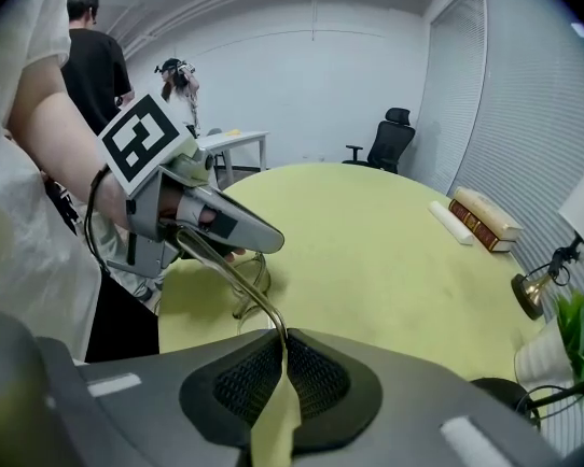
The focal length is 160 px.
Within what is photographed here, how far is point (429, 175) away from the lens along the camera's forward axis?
4.032 feet

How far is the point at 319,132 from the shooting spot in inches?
85.23

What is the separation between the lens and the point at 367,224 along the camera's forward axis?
33.1 centimetres

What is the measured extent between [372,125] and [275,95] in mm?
1419

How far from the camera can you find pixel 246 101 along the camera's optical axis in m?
2.14

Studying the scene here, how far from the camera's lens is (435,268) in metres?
0.24

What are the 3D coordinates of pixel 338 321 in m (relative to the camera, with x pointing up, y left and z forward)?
(-0.101, -0.055, 0.170)

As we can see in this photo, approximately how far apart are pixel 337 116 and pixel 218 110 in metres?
1.98

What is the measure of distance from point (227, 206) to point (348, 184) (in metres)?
0.47

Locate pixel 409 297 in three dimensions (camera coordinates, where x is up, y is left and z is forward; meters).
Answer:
(-0.089, -0.171, 0.196)

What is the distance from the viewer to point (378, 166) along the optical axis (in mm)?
1890

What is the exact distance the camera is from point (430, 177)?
1207 millimetres

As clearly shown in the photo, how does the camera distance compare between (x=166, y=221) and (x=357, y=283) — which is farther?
(x=357, y=283)

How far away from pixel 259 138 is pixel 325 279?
1620 millimetres

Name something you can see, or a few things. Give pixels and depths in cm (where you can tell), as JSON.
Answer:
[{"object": "glasses", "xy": [260, 276]}, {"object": "yellow-green table", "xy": [372, 249], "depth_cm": 27.1}]

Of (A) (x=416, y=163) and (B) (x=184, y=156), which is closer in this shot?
(B) (x=184, y=156)

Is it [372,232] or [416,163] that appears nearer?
[372,232]

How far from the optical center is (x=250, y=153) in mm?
2697
